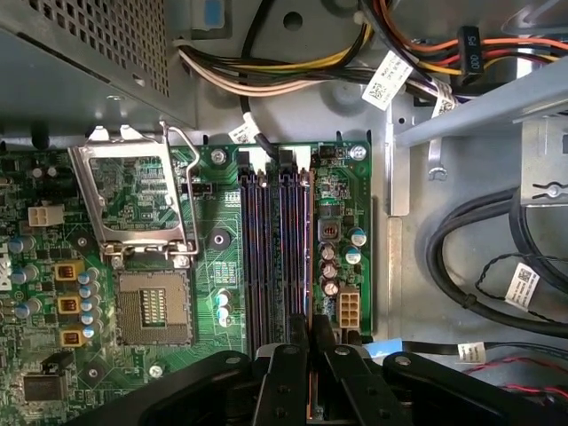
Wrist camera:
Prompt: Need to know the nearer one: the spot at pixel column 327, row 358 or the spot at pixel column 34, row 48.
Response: The spot at pixel column 34, row 48 sits closer.

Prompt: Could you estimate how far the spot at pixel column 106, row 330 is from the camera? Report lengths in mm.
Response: It's about 195 mm away.

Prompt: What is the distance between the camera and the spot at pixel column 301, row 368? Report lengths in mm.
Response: It's roughly 104 mm from the lens.

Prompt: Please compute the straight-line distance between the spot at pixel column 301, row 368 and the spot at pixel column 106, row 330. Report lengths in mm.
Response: 140 mm

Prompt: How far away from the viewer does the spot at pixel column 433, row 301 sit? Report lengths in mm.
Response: That's 204 mm.

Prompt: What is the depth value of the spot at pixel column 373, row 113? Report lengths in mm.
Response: About 189 mm.

